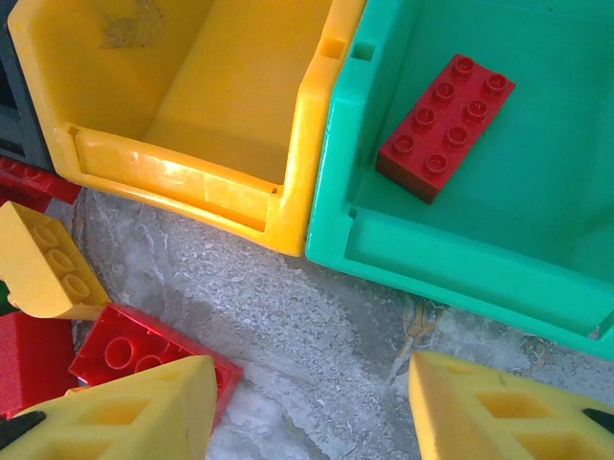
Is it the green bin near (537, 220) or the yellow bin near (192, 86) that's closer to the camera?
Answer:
green bin
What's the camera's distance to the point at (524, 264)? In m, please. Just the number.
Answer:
0.124
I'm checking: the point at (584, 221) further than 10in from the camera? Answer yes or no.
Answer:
no
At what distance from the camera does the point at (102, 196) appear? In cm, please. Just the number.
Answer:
20.2
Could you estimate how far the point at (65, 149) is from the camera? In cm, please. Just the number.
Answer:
15.9
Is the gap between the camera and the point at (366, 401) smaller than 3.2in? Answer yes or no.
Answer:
no
